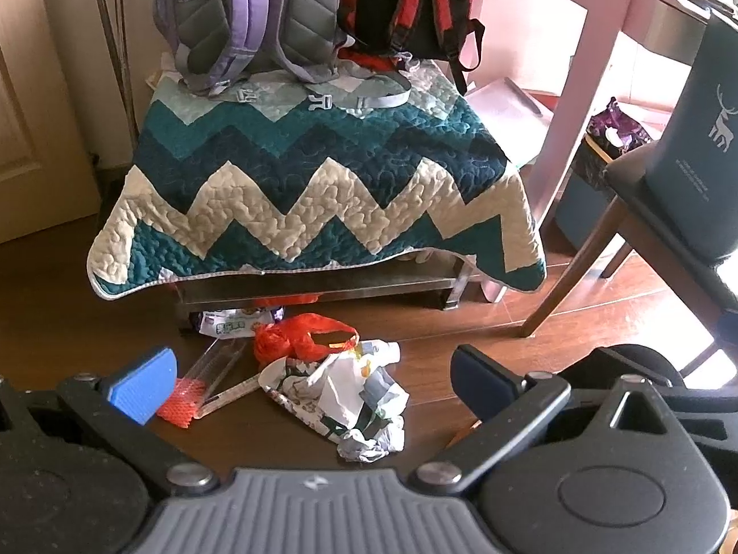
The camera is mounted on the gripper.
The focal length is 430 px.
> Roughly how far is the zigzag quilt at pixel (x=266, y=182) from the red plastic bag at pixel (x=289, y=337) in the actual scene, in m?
Roughly 0.34 metres.
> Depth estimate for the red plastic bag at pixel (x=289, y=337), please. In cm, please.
That's 80 centimetres.
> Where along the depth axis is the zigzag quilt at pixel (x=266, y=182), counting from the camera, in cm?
Close to 58 centimetres.
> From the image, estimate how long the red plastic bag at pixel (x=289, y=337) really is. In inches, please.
Probably 8 inches.
